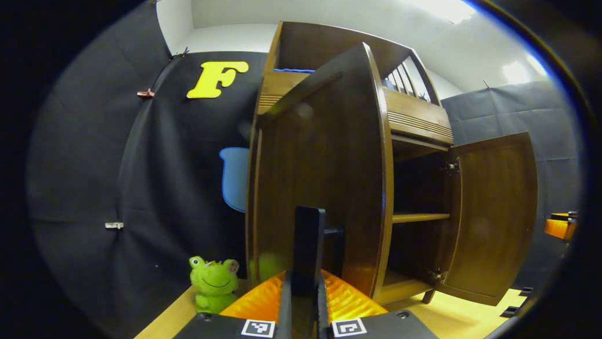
The z-distance from the camera to the surface at (229, 146) is 29.1 in.
The camera sees the surface at (154, 107) at a depth of 24.7 in.
In camera coordinates, the surface at (265, 146) has a depth of 13.3 in.
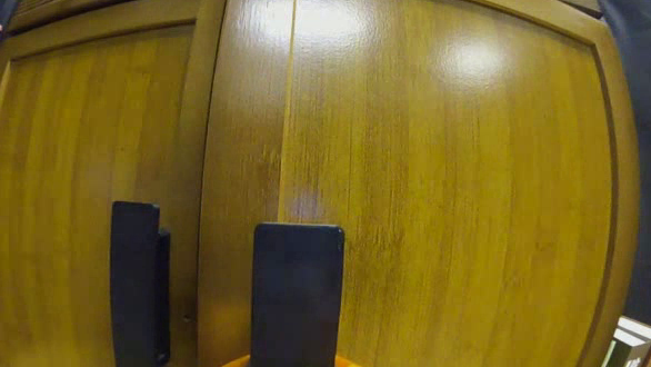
The z-distance from the camera to the surface at (148, 349) is 6.7 in.
The camera sees the surface at (300, 176) at a depth of 7.0 in.
In camera coordinates, the surface at (137, 236) has a depth of 6.9 in.
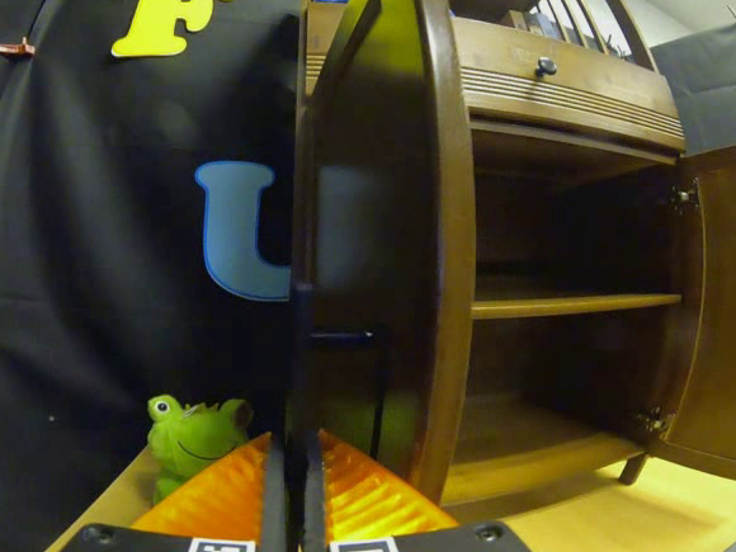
The z-distance from the camera to the surface at (145, 183) is 26.1 in.
The camera sees the surface at (272, 446) at a depth of 4.7 in.
In camera coordinates, the surface at (571, 329) has a depth of 28.8 in.
